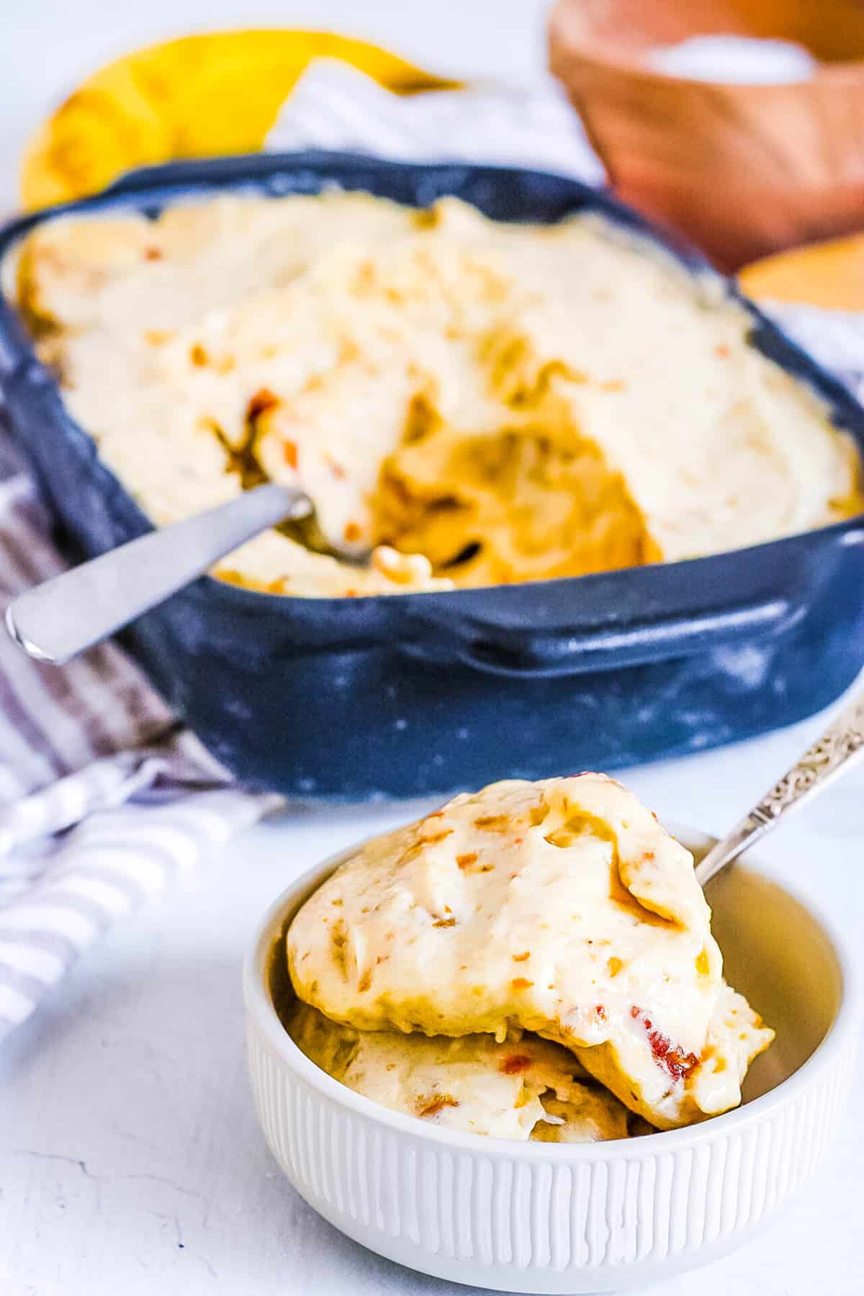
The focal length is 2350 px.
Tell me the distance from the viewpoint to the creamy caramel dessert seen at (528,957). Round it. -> around 45 cm
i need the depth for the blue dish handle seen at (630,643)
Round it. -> around 57 cm
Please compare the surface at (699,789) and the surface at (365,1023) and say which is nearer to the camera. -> the surface at (365,1023)
